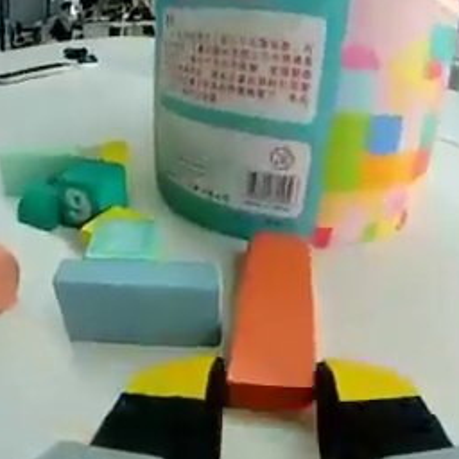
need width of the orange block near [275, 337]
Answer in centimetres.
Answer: 2.8cm
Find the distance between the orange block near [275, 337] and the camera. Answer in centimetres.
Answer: 11.9cm
